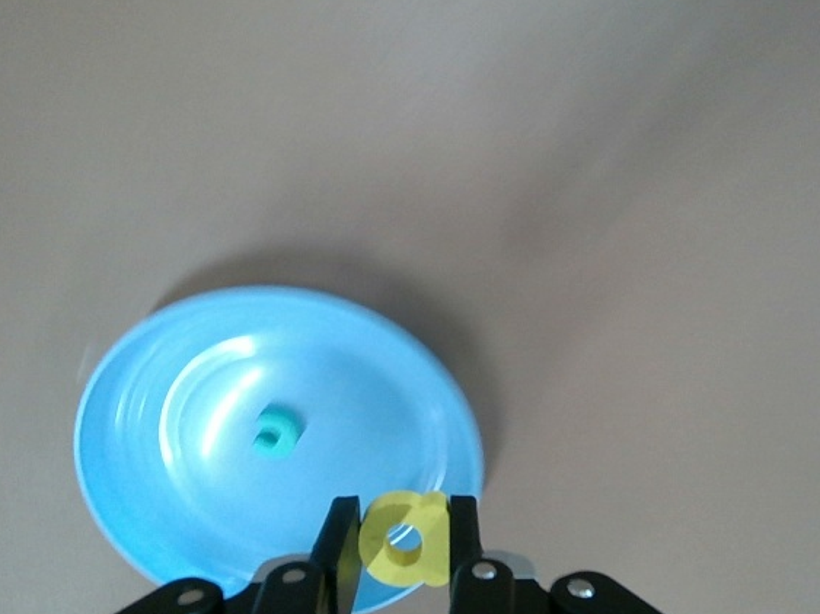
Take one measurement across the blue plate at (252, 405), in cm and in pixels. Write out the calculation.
True size ≈ 18.7 cm
Edges: (84, 497), (433, 356)
Size in pixels = √((433 - 84)² + (497 - 356)²) = 376 px
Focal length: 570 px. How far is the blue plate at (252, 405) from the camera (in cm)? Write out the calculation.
Depth = focal length · true size / size in pixels = 570 · 18.7 / 376 = 28.3 cm
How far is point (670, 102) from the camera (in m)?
0.242
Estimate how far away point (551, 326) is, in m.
0.279
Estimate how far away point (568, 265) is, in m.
0.268
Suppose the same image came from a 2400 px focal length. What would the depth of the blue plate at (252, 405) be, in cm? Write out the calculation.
Depth = focal length · true size / size in pixels = 2400 · 18.7 / 376 = 119.4 cm
